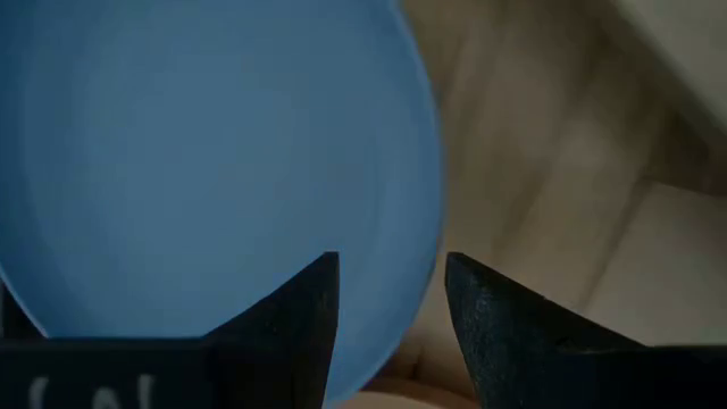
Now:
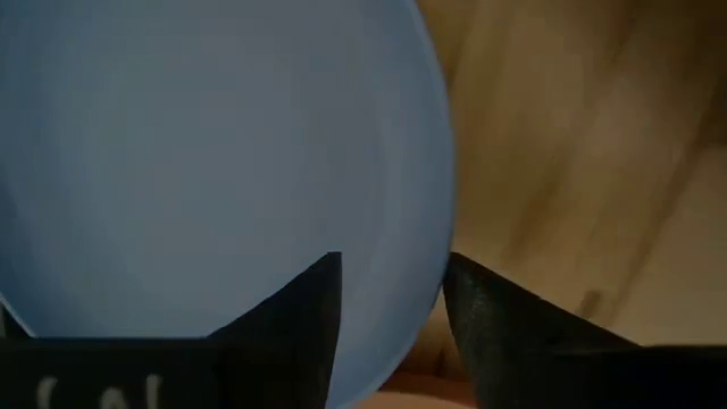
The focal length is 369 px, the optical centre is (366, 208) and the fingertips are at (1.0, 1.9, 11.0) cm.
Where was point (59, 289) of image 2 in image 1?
[65, 284]
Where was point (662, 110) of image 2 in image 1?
[623, 136]
